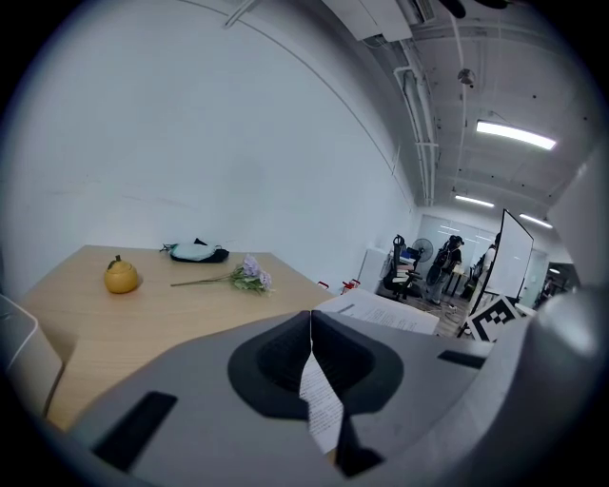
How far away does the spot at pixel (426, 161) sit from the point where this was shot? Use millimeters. around 2097 mm
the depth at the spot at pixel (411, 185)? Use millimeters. around 3152 mm
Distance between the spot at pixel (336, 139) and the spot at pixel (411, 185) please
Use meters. around 3.338 m
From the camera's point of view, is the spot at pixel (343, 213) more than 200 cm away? no
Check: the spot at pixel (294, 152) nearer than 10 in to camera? no
